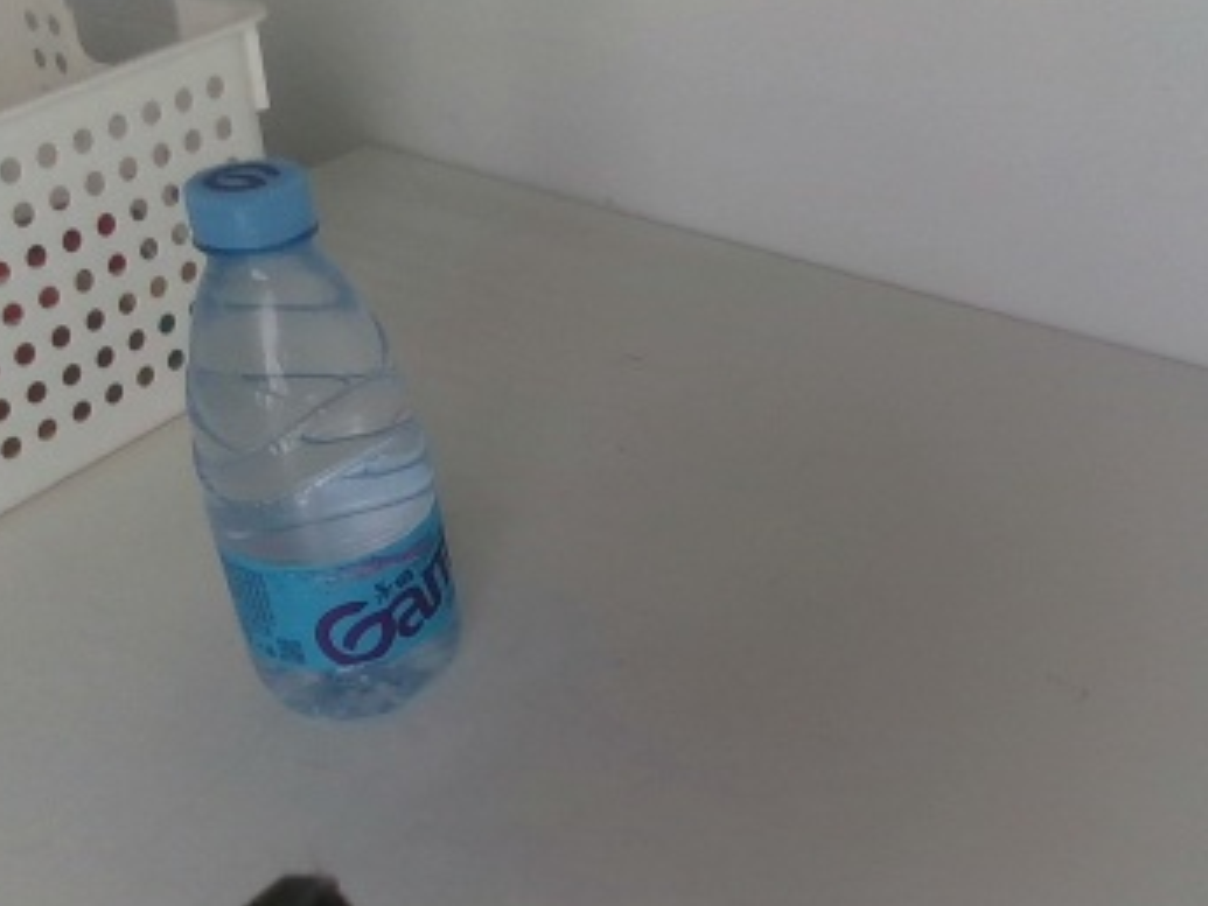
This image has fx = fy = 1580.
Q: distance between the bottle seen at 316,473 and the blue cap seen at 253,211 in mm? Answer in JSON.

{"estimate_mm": 74}

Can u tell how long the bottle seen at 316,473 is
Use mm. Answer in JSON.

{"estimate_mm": 167}

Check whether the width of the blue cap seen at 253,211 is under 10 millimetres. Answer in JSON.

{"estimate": false}

